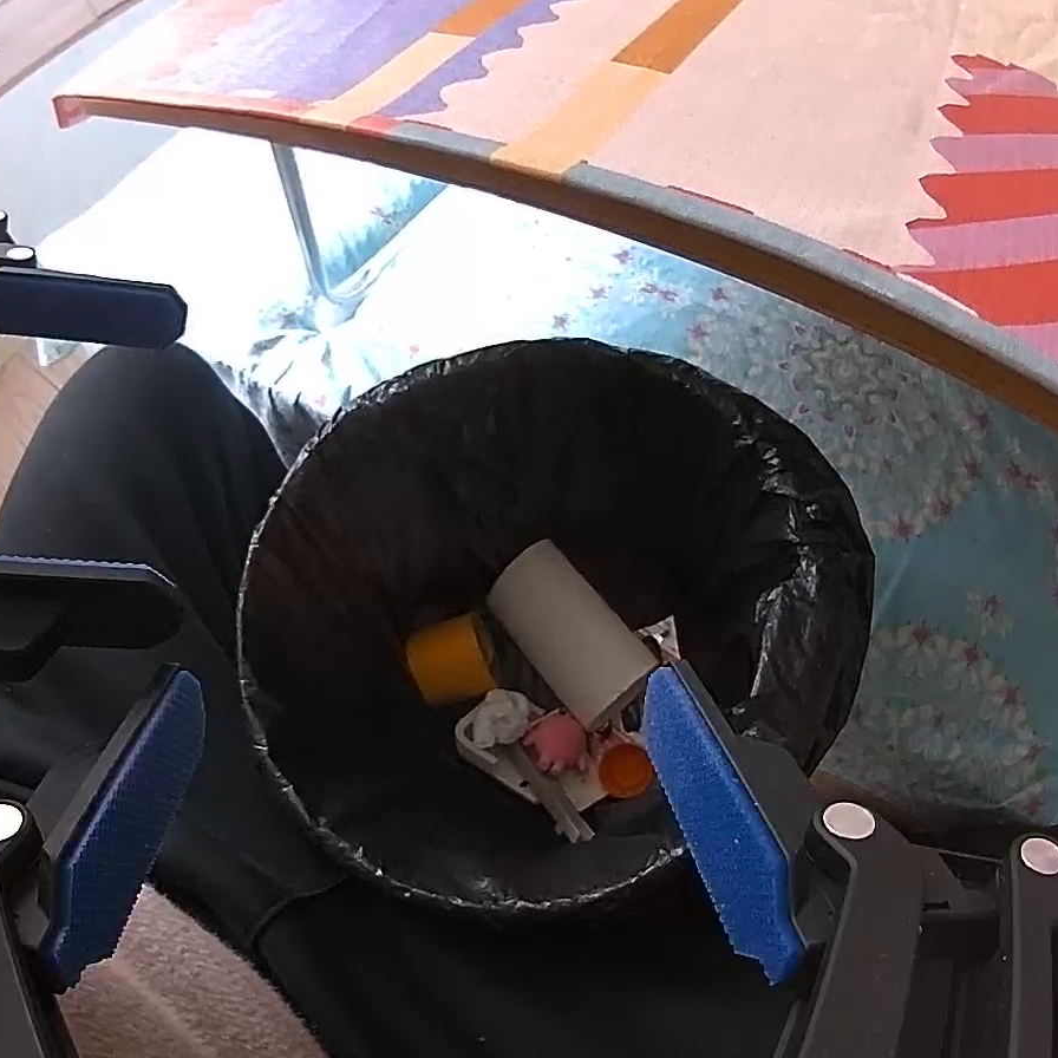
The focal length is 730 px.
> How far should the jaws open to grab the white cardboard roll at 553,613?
5.1 centimeters
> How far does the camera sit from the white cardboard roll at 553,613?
38.8 centimeters
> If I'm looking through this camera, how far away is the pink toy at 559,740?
36.9 centimeters
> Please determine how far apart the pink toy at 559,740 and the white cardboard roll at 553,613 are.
7.0 centimeters
